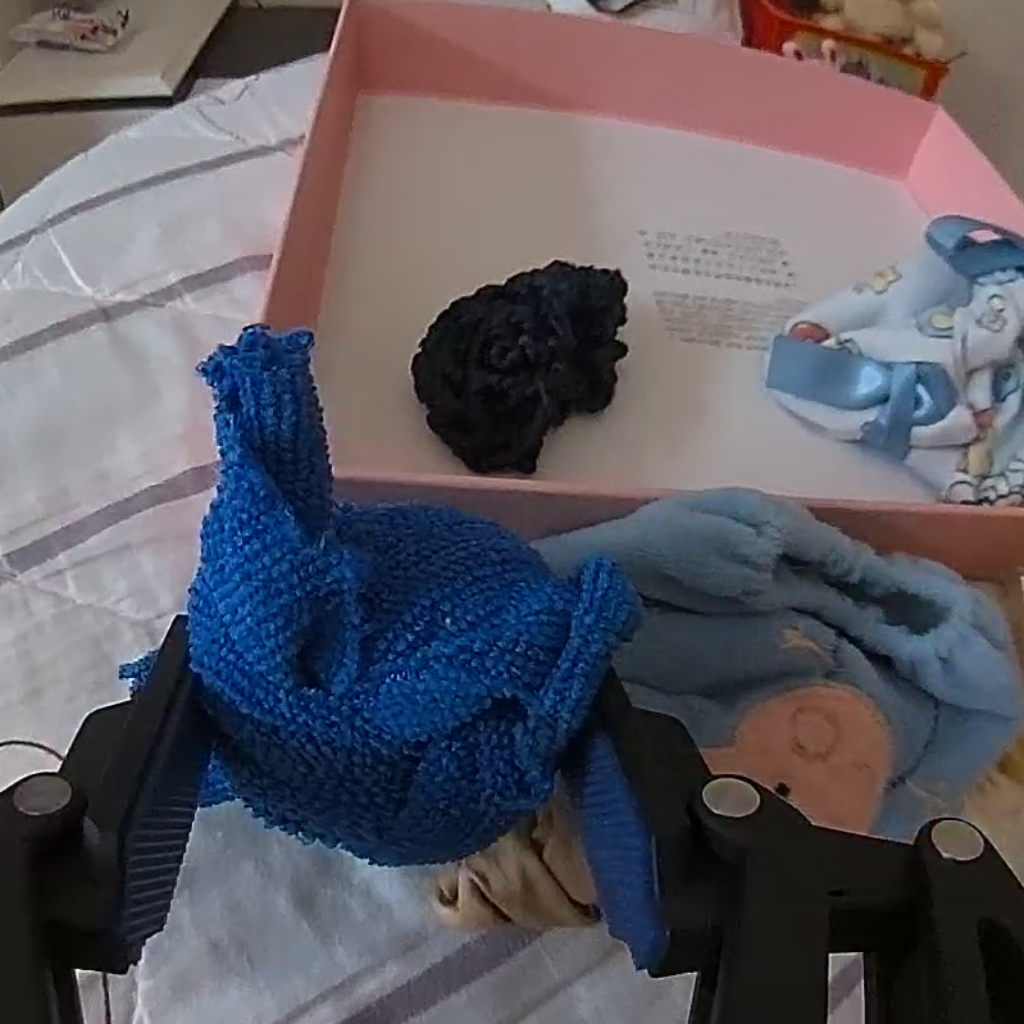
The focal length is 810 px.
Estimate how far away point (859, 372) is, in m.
0.22
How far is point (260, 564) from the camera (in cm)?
10.2
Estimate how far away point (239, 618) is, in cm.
10.1
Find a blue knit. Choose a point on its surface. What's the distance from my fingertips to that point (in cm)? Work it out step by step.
Where the fingertips would meet: pixel (393, 658), depth ≈ 13.1 cm
Blue knit: pixel (400, 674), depth ≈ 10.1 cm
Forward = object depth - fingertip depth = 10.1 - 13.1 = -3.0 cm
Right of the fingertips ≈ 0.1 cm
Down from the fingertips ≈ -0.6 cm
Distance = sqrt(forward^2 + right^2 + down^2) = sqrt((-3.0)^2 + 0.1^2 + (-0.6)^2) = 3.1 cm
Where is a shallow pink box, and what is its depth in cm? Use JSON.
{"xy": [478, 142], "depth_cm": 32.3}
